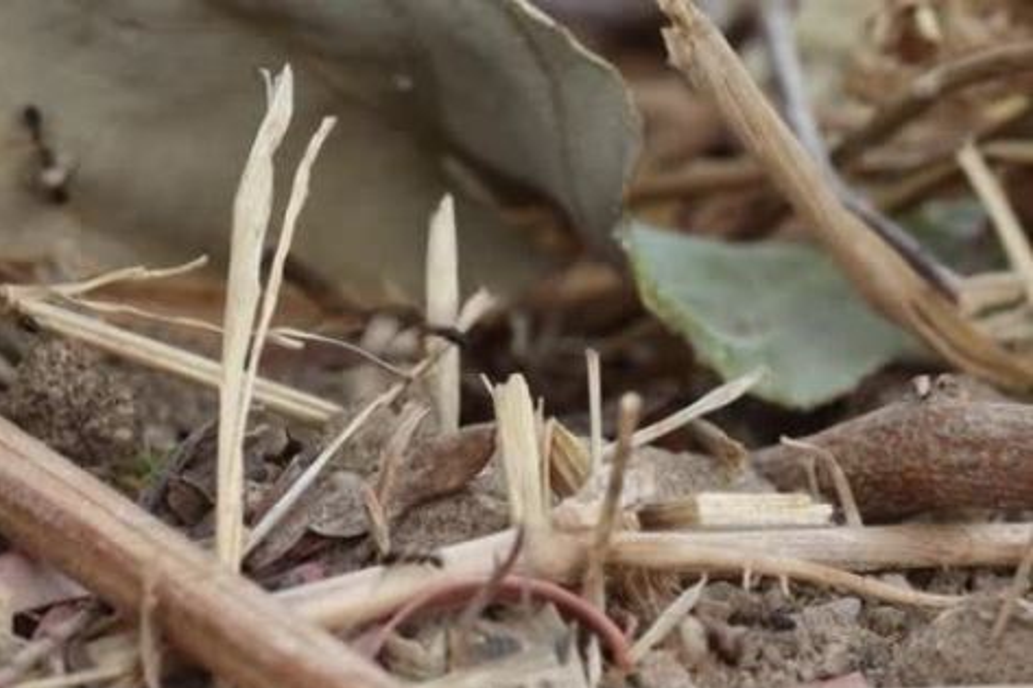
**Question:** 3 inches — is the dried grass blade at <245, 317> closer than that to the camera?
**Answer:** no

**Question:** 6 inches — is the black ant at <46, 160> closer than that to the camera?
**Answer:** no

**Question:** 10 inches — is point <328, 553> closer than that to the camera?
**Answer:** yes

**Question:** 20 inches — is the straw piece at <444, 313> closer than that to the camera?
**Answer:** yes

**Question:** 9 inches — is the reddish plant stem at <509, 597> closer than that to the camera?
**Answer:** yes

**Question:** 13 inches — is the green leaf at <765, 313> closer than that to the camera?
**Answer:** yes

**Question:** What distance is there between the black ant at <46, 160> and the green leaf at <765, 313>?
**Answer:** 1.9 inches

